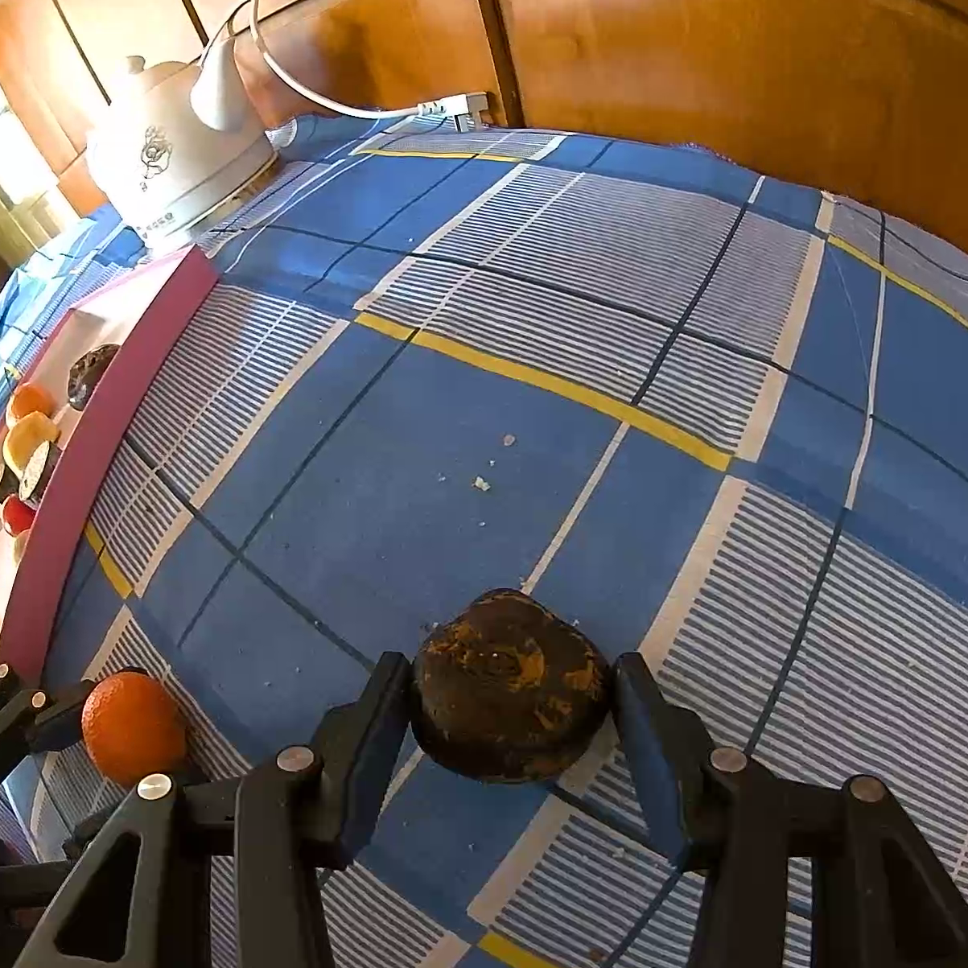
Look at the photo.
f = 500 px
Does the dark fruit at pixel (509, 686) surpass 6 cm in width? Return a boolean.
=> False
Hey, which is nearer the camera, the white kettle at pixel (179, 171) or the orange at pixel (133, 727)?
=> The orange is nearer the lens.
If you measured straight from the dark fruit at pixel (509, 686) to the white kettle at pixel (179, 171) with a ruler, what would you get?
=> Estimated: 42.6 cm.
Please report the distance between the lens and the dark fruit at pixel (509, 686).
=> Close to 10.5 cm.
